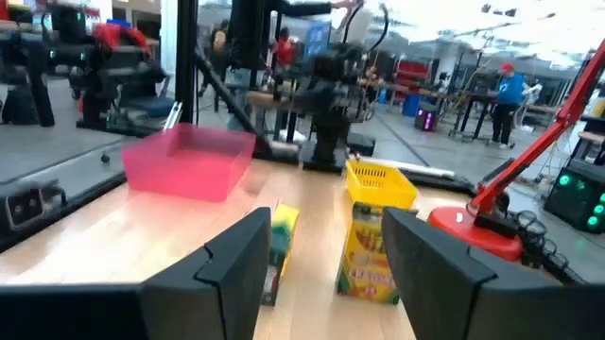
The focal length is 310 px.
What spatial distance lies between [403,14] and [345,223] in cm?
528.9

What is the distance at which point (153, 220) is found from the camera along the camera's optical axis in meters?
0.435

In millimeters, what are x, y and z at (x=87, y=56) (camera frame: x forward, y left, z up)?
(709, 498, 262)

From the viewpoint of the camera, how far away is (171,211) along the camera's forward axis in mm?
467

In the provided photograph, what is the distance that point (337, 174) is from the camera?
0.732 m

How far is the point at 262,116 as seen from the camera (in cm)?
205.5

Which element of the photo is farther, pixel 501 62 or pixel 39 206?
pixel 501 62

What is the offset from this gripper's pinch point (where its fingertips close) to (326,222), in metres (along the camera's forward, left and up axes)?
(0.397, -0.032, -0.071)

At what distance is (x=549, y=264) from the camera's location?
460 mm

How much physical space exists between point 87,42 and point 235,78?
5.289ft

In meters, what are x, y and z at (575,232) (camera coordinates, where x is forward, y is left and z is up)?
(2.789, -2.523, -0.594)

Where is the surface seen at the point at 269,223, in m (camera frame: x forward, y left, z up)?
(0.101, 0.010, -0.018)

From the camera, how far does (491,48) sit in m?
4.649

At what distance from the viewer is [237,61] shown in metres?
2.246

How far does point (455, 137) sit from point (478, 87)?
2.917 ft

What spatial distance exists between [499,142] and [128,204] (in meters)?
5.596

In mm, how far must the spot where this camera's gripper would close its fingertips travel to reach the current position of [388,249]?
22

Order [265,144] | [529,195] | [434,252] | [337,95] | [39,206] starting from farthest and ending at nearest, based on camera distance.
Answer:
[529,195]
[265,144]
[337,95]
[39,206]
[434,252]

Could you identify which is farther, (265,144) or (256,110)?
(256,110)

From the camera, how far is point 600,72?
1.600 ft

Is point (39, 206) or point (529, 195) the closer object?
point (39, 206)

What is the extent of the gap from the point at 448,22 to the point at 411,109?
4.712 ft

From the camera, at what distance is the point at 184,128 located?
707 mm

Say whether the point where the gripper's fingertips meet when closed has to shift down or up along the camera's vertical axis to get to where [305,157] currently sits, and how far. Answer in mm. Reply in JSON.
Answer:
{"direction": "up", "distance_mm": 46}

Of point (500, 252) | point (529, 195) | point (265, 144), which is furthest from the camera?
point (529, 195)

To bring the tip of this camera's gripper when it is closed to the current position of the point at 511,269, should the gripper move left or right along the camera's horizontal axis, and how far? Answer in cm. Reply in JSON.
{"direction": "right", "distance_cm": 3.3}

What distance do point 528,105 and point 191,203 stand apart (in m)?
5.705
